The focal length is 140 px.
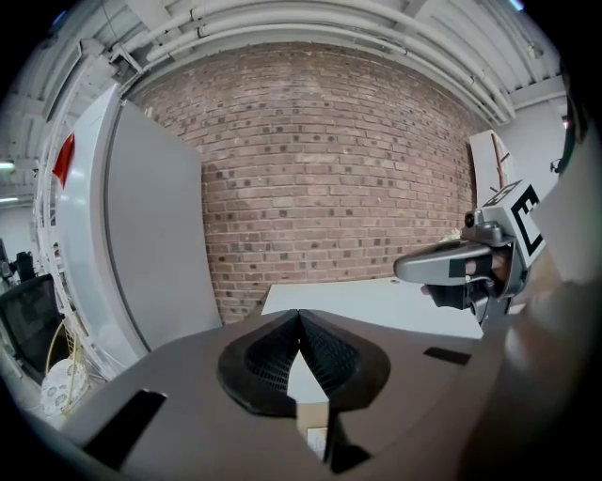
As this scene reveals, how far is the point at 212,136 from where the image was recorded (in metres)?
0.663

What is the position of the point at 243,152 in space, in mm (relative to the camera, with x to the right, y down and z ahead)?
(-317, -504, 693)

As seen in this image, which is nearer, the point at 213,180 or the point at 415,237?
the point at 213,180

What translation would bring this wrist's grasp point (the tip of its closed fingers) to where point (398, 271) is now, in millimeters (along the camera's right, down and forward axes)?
(110, -17, 39)

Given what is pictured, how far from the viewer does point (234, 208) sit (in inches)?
29.31

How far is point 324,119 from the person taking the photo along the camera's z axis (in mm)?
677

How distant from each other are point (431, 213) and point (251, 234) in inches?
48.85

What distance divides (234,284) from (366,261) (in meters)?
0.832

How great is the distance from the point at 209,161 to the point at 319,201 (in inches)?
27.24

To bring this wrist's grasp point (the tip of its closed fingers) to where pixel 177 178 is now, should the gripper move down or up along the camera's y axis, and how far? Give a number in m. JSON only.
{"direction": "up", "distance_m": 0.320}

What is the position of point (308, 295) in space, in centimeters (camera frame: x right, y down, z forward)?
(4.3, 27.8, 71.1)

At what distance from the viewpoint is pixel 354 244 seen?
0.811 m

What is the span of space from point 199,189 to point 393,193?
1.124 m

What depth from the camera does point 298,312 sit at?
0.107 m

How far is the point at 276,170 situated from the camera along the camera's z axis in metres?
0.719

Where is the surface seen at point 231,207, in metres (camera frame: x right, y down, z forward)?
(-0.380, -0.197, 0.743)

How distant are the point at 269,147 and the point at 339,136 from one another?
404mm

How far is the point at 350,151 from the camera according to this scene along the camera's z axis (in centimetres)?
71.8

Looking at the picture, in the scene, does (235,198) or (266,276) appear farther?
(266,276)

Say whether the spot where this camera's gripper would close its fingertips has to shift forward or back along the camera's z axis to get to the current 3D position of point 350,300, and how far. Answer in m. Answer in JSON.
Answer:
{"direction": "forward", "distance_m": 0.537}

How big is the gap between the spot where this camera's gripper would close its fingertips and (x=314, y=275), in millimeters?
741

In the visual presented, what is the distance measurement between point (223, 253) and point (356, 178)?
893 mm

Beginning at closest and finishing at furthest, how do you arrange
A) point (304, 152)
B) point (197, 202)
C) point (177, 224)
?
point (177, 224) → point (197, 202) → point (304, 152)

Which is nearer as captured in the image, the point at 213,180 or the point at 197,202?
the point at 197,202

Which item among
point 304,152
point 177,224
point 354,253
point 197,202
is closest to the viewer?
point 177,224

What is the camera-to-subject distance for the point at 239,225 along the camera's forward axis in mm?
763

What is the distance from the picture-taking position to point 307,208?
76.1cm
